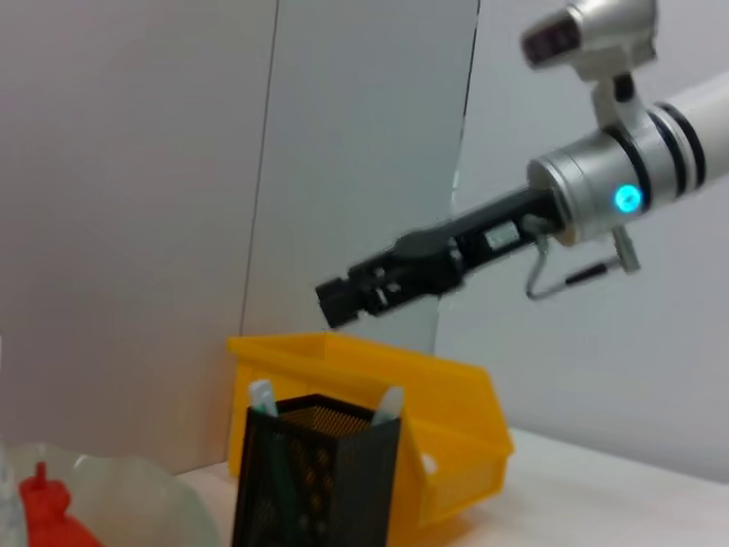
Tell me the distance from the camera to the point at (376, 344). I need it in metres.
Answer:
about 0.668 metres
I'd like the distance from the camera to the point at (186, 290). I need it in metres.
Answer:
about 0.574 metres
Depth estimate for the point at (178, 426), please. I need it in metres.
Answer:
about 0.592 metres
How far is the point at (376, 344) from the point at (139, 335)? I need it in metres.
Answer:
about 0.227 metres
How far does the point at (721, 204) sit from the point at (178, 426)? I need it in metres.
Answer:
about 0.649 metres
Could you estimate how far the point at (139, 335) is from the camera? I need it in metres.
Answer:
about 0.542 metres
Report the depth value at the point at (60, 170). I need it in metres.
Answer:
about 0.467 metres
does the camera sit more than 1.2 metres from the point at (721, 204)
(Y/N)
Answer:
N
